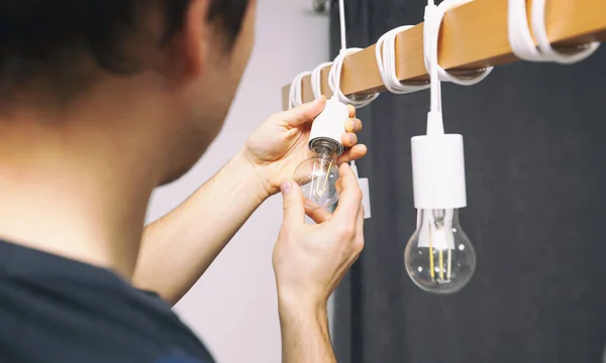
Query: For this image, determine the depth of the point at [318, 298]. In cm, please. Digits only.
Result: 79.8
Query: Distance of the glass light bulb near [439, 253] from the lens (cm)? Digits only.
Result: 69.2
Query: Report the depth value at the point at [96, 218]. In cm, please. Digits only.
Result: 53.6
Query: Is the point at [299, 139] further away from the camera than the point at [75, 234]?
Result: Yes.
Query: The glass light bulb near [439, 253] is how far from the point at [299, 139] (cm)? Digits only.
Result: 29.8
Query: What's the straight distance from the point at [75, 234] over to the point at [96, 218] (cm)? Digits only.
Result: 1.9
